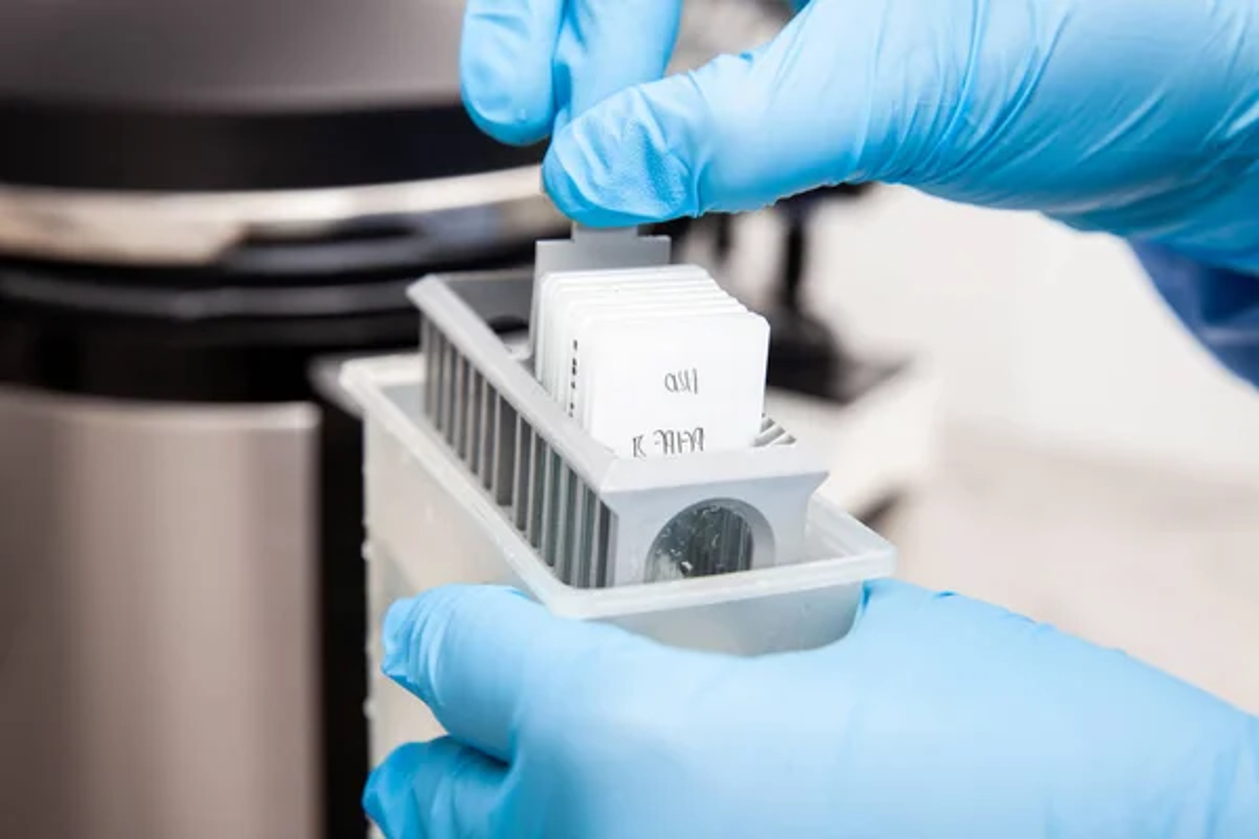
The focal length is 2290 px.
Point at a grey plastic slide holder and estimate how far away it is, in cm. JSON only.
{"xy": [578, 468], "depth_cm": 30.6}
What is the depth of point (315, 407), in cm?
44.3
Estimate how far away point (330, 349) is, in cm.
44.1
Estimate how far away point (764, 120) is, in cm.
34.6
